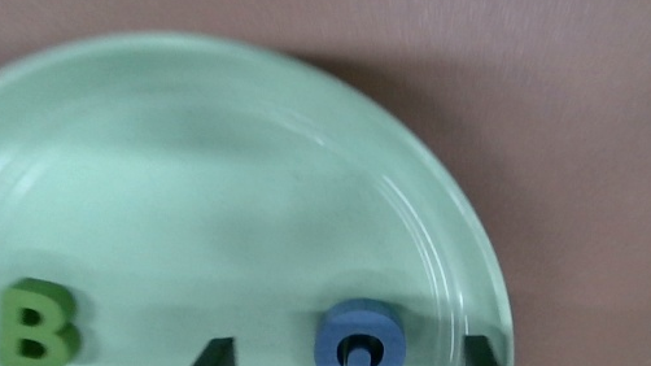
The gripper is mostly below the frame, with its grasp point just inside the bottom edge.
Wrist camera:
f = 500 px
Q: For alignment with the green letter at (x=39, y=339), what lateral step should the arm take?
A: From here, 10.6 centimetres to the left.
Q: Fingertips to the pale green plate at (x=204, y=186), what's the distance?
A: It measures 7.2 centimetres.
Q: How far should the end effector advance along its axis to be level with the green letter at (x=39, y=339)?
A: About 0.7 centimetres along the axis.
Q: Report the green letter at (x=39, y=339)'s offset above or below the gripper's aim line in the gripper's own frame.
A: 0.2 centimetres up in the tool frame.
